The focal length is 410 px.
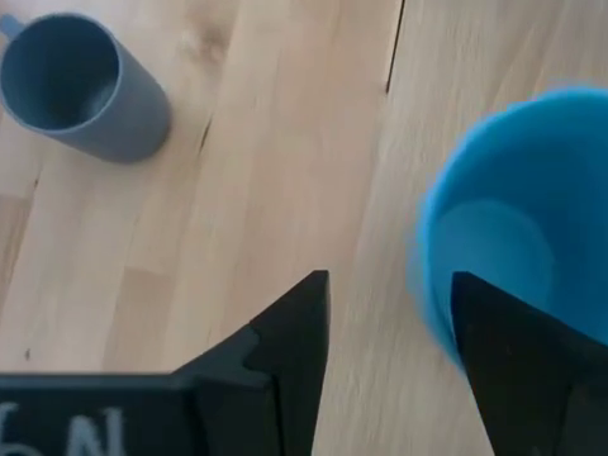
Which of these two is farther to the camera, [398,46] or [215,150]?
[215,150]

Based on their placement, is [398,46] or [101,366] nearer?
[398,46]

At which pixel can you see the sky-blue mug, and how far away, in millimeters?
(573, 228), 159 millimeters

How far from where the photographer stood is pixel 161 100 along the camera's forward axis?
348mm

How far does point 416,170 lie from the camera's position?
19.6 cm

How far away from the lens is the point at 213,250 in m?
0.35

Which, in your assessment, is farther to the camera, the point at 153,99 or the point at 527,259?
the point at 153,99

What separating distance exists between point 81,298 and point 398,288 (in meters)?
0.29

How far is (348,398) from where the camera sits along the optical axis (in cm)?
18.5

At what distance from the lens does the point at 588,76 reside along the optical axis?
192 millimetres

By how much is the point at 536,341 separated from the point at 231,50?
0.37 metres

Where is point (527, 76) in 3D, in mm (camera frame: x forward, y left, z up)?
(196, -113, 77)

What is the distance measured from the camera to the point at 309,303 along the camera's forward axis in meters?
0.09

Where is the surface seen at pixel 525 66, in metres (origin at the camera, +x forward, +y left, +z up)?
(0.197, -0.113, 0.082)

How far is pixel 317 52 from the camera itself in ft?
1.21

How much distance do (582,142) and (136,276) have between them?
0.33 meters

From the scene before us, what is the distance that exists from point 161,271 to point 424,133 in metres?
0.25

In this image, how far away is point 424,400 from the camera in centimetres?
18.1
